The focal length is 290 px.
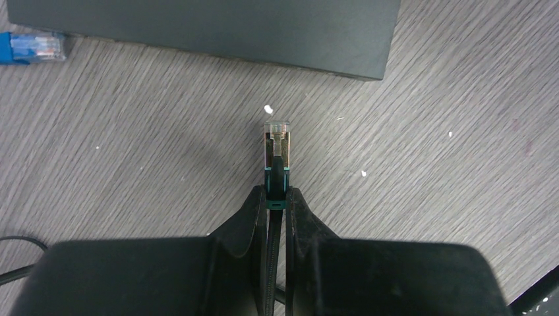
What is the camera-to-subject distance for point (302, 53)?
118 mm

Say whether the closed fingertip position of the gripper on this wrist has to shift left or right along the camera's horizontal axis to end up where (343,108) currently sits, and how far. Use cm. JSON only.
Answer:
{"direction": "right", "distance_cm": 3.6}

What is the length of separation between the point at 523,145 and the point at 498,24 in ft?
0.213

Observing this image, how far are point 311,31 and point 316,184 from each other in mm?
79

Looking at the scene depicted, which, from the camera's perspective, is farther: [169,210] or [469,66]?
[169,210]

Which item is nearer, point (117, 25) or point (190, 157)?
point (117, 25)

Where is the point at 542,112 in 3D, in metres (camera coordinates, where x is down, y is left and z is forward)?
(-0.024, -0.138, 0.147)

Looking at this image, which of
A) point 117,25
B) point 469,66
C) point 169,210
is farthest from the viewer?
point 169,210

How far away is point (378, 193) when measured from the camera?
0.159 m

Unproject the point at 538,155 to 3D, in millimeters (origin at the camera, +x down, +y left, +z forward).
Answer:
(-2, -140, 153)

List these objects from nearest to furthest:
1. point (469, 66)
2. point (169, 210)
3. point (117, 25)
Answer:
point (117, 25) < point (469, 66) < point (169, 210)

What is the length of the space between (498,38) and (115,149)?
0.205m

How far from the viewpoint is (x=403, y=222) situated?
0.163 m

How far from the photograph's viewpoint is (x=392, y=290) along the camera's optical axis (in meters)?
0.030

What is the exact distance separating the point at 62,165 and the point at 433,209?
210 mm

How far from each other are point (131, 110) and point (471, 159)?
0.185 metres

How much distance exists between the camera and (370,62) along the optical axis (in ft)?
0.400

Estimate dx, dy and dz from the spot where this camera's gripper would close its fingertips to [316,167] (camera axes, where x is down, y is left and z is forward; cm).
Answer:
(-1.4, -2.3, 0.7)

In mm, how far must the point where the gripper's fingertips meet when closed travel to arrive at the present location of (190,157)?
50

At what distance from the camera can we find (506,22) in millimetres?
137

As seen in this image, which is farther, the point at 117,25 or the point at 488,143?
the point at 488,143

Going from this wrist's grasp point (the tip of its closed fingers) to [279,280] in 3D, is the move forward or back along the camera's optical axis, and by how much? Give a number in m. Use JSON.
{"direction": "forward", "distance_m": 0.025}

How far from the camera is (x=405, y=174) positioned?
15.6 centimetres

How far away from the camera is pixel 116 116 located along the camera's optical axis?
0.495ft

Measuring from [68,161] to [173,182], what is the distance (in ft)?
0.194

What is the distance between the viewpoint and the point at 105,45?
14.2cm

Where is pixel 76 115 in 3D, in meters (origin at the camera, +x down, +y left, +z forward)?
(-0.023, 0.108, 0.151)
